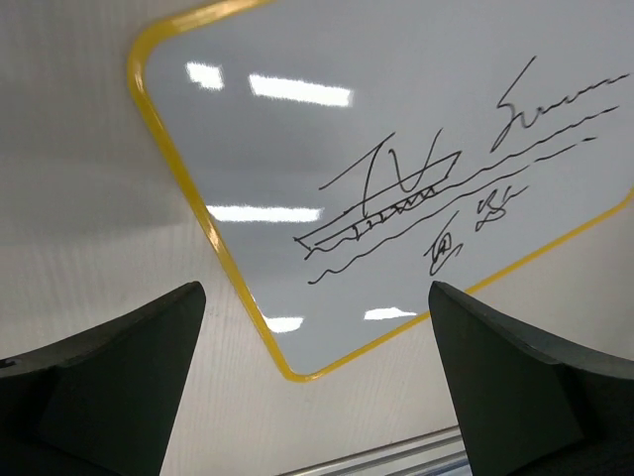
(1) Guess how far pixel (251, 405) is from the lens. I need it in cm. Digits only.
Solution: 24.7
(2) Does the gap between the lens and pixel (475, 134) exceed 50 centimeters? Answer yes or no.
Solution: No
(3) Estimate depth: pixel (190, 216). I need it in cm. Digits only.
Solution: 17.6
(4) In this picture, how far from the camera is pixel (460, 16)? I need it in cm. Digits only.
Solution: 18.0
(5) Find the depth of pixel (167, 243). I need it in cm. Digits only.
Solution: 17.8
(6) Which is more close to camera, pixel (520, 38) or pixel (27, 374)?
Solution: pixel (27, 374)
